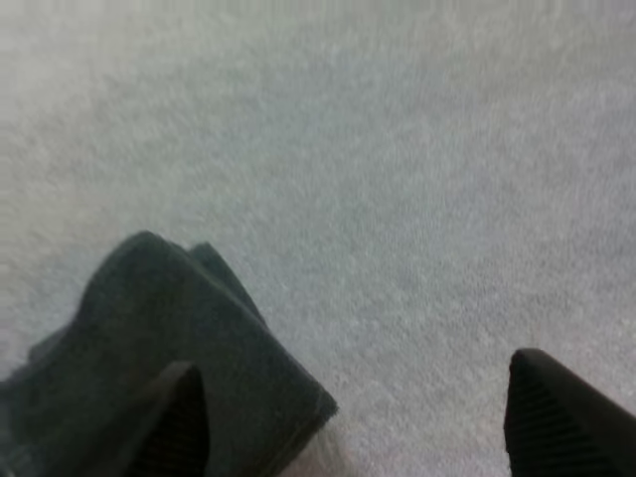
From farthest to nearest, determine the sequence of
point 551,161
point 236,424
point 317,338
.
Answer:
point 551,161
point 317,338
point 236,424

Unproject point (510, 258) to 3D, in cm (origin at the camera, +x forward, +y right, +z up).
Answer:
(42.5, 12.6, -0.6)

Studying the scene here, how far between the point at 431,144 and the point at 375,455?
0.750ft

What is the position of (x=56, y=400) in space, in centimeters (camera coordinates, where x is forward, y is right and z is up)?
(33.1, -14.8, -8.2)

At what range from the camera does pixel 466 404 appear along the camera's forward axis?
0.39m

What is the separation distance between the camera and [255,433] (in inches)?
12.03

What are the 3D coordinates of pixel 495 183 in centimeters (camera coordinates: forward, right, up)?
(44.7, 12.1, 4.9)

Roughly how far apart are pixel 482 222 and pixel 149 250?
232 mm

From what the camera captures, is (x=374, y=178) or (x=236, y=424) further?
(x=374, y=178)

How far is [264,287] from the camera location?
16.57 inches

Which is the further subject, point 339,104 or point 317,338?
point 339,104

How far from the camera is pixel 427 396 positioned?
1.282ft

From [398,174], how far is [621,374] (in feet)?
0.66

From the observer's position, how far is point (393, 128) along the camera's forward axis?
0.47 metres

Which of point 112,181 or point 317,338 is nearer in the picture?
point 317,338

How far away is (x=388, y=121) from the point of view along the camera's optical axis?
1.536ft

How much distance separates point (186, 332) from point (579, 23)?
1.315 ft

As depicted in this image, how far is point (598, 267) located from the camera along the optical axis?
421mm

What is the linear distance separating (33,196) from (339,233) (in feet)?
0.75

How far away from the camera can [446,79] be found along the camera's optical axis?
48.1 centimetres

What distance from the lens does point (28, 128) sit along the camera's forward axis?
0.47m

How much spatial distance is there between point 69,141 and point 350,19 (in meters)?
0.24

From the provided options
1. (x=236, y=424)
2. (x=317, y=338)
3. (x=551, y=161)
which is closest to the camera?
(x=236, y=424)
